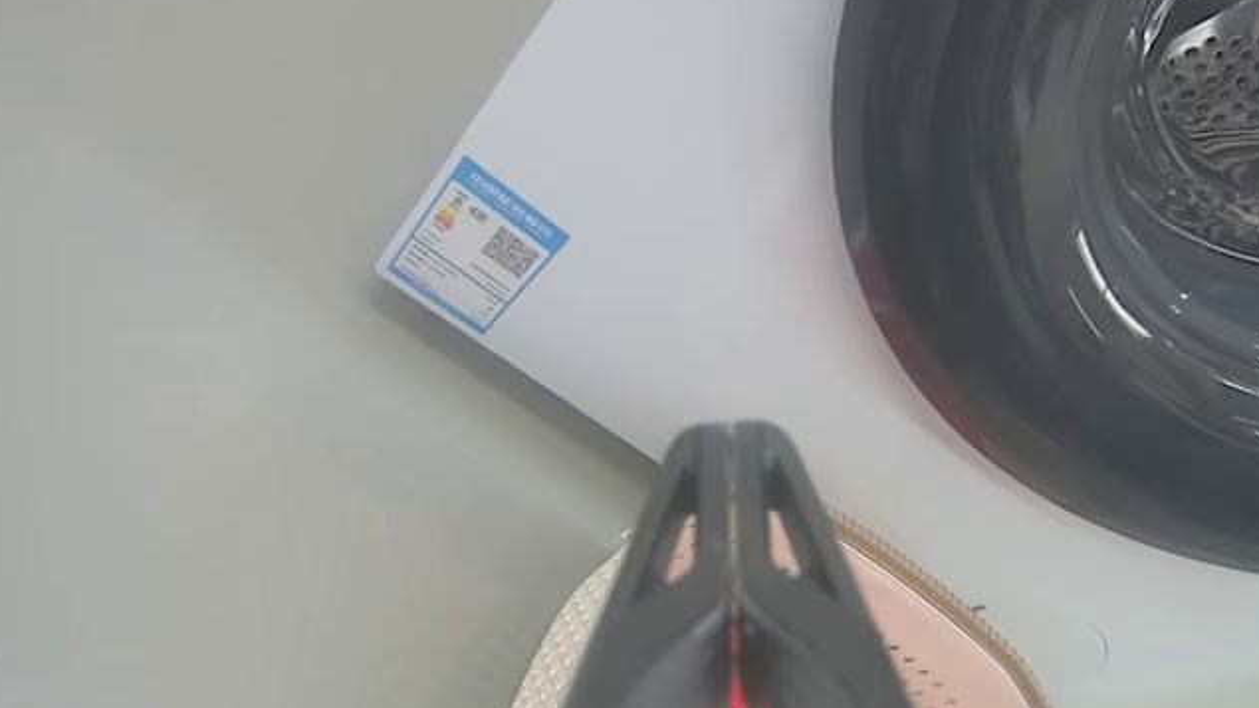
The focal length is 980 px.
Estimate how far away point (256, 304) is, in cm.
55.8
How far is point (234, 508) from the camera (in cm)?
49.3
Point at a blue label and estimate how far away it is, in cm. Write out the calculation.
Position in the image: (472, 240)
Opposite edges: (421, 212), (525, 288)
Apparent size = sqrt((525 - 421)^2 + (288 - 212)^2) = 129 px
Actual size: about 7.0 cm
Distance = focal length * actual size / apparent size = 980 * 7.0 / 129 = 53.2 cm
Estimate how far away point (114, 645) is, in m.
0.430
